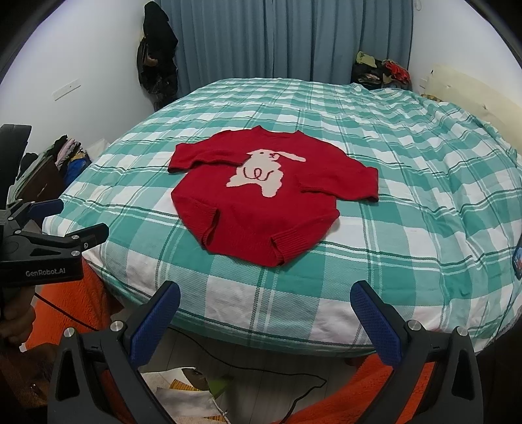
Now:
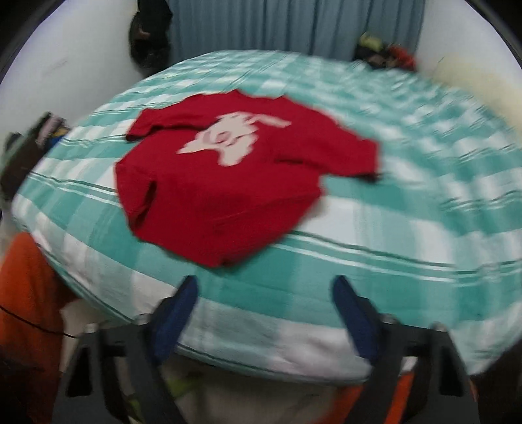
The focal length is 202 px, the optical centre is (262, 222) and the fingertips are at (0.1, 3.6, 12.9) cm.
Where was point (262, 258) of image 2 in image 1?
[302, 259]
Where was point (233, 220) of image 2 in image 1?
[282, 236]
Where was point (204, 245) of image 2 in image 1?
[264, 253]
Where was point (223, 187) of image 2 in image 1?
[271, 213]
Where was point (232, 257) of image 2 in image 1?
[284, 259]
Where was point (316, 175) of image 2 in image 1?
[333, 201]
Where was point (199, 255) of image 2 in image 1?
[262, 260]
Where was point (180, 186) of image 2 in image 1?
[239, 214]
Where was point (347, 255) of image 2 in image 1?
[359, 255]
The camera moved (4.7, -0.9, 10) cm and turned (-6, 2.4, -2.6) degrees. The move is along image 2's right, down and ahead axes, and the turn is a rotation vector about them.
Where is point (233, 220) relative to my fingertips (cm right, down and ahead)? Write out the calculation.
Same point in image 1: (282, 236)
Lens distortion: small
Corrected for the turn = (282, 236) rotated by (6, -2.4, 2.6) degrees = (273, 216)
Disparity in x = 273 − 233 = 40 px
Pixels from centre = 273 − 262 = 11 px
Depth = (focal length × move right − pixels from centre × move ahead) / disparity = (202 × 4.7 − 11 × 10) / 40 = (949.4 − 110) / 40 = 839.4 / 40 = 21.0 cm
Right of the camera = (x − centre x) × depth / focal length = (233 − 262) × 21.0 / 202 = -3.0 cm
Down from the camera = (y − centre y) × depth / focal length = (220 − 222) × 21.0 / 202 = -0.2 cm
Offset = (right, down, depth) − fingertips = (-3.0, -0.2, 21.0) − (0.1, 3.6, 12.9) = (-3.1, -3.8, 8.1) cm
Would the fingertips close on that exact spot? no
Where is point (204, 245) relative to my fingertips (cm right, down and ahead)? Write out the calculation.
Same point in image 1: (264, 253)
Lens distortion: small
Corrected for the turn = (264, 253) rotated by (6, -2.4, 2.6) degrees = (255, 231)
Disparity in x = 255 − 204 = 51 px
Pixels from centre = 255 − 262 = -7 px
Depth = (focal length × move right − pixels from centre × move ahead) / disparity = (202 × 4.7 − (-7) × 10) / 51 = (949.4 − (-70)) / 51 = 1019.4 / 51 = 20.0 cm
Right of the camera ≈ -5.9 cm
Down from the camera ≈ 2.3 cm
Offset = (right, down, depth) − fingertips = (-5.9, 2.3, 20.0) − (0.1, 3.6, 12.9) = (-6.0, -1.3, 7.1) cm
Would the fingertips close on that exact spot? no
